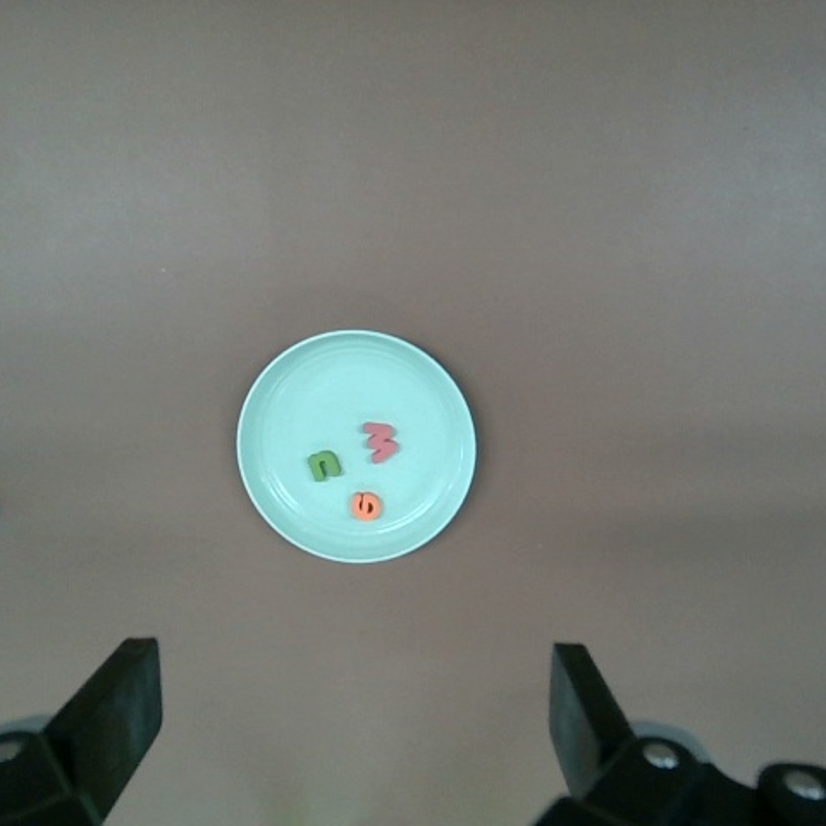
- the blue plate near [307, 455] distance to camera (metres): 0.572
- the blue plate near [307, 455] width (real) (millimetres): 198
